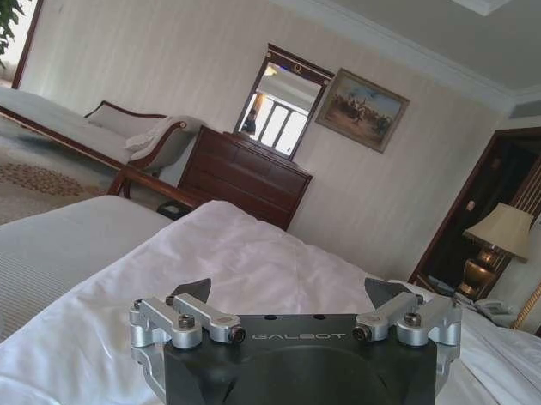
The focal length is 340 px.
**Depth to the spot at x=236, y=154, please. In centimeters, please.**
326.9 cm.

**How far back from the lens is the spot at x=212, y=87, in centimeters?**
361.0 cm.

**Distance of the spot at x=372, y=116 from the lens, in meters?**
3.590 m.

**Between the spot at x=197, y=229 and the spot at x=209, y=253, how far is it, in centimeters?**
15.1 cm.

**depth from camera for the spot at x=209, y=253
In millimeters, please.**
1102 mm.

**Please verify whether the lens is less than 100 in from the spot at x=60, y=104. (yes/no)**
No.

